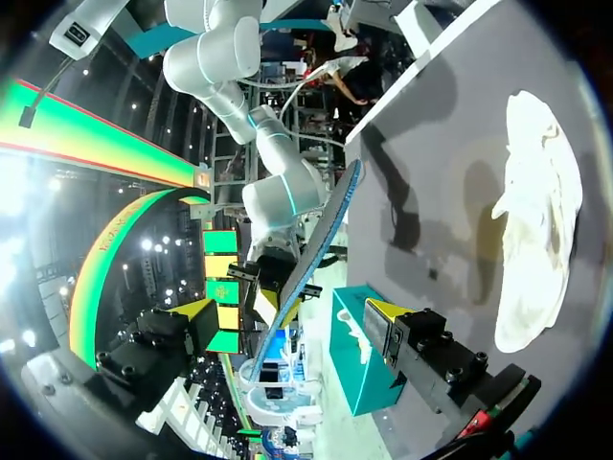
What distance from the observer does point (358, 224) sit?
2.713 feet

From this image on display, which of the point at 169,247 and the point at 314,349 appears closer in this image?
the point at 314,349

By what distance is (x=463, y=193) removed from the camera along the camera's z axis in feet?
0.893

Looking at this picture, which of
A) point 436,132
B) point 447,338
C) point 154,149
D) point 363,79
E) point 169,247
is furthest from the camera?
point 169,247

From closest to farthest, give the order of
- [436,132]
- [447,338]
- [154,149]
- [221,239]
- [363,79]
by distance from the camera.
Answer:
[447,338]
[436,132]
[363,79]
[154,149]
[221,239]

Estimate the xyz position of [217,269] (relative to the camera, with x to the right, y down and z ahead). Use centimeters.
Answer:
(-309.8, 151.6, 712.3)

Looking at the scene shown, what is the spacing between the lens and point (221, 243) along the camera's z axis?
713.3 cm

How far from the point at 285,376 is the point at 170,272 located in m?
4.924

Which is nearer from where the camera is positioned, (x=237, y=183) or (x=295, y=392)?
(x=237, y=183)

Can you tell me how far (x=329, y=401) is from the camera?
3990 millimetres

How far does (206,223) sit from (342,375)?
7.604m

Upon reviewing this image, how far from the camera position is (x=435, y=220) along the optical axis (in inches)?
14.19

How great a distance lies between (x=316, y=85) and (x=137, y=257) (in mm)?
5642

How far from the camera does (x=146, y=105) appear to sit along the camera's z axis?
356.6 centimetres

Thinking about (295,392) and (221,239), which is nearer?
(295,392)

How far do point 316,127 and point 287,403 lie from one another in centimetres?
675.0

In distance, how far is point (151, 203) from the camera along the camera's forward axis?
4071 mm

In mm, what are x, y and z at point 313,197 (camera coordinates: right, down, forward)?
(27, -64, 405)

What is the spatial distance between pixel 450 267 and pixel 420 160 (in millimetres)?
251

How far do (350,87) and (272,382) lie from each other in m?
6.661

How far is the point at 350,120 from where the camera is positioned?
2.467 meters

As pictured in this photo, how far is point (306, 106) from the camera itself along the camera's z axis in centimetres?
245.4

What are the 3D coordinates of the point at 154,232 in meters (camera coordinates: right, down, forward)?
(-4.205, 0.082, 4.783)
